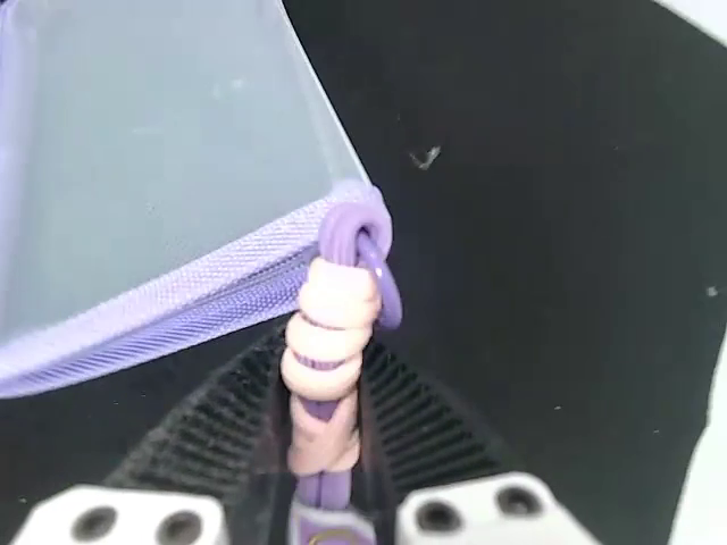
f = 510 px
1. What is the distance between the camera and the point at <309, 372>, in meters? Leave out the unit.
0.107
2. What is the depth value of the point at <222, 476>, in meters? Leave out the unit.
0.085
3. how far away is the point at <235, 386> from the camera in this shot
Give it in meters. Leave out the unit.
0.105
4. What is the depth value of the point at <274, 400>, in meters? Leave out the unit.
0.103
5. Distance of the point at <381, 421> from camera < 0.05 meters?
no
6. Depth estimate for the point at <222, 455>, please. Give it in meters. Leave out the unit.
0.089
